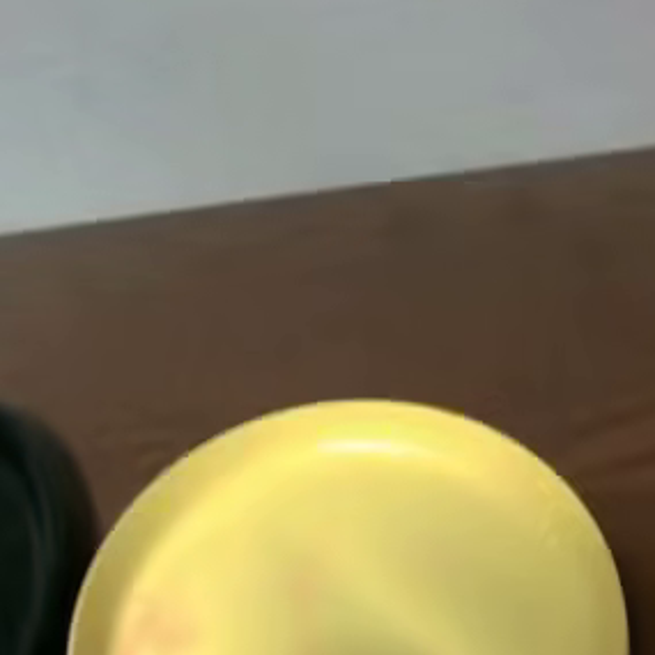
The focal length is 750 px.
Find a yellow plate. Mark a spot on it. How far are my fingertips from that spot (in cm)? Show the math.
Where the fingertips would meet: pixel (308, 572), depth ≈ 9.5 cm
Yellow plate: pixel (355, 566), depth ≈ 28.8 cm
Forward = object depth − fingertip depth = 28.8 − 9.5 = 19.3 cm
Right of the fingertips ≈ 1.7 cm
Down from the fingertips ≈ 6.9 cm
Straight-line distance = √(forward² + right² + down²) = √(19.3² + 1.7² + 6.9²) = 20.6 cm
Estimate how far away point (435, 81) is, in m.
0.57
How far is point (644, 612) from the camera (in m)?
0.26
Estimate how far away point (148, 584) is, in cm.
28.9
